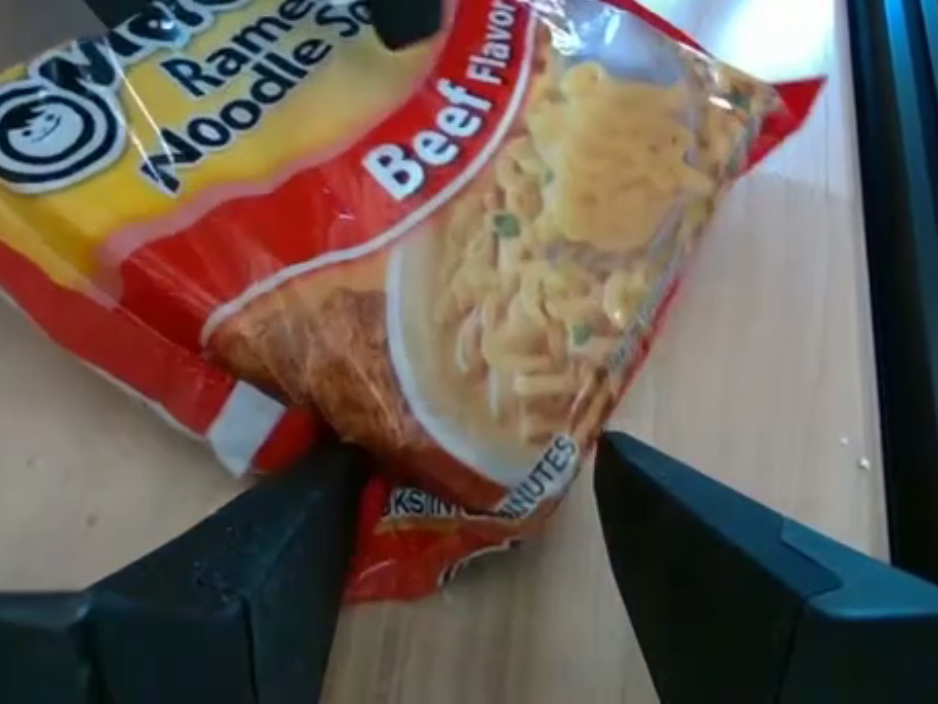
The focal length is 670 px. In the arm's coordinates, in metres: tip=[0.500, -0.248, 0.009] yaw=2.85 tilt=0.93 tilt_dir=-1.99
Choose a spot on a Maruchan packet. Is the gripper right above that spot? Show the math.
Maruchan packet: pixel (348, 233)
Where the gripper would land: (472, 456)
Error right in the image ≈ -0.024 m
Error up in the image ≈ 0.023 m
Image right, in the arm's axes = (cos(yaw), sin(yaw)) = (cos(2.85), sin(2.85)) = (-0.958, 0.287)
Image up, in the arm's axes = (-sin(yaw), cos(yaw)) = (-0.287, -0.958)
Move = error right × image right + error up × image up = -0.024 × (-0.958, 0.287) + 0.023 × (-0.287, -0.958) = (0.016, -0.029) m
New position = tip + move = (0.500, -0.248) + (0.016, -0.029) = (0.516, -0.277) m
Distance to move = √(0.016² + (-0.029)²) = 0.033 m
Lined up (within 0.02 m)? 0.033 ≥ 0.02, so no
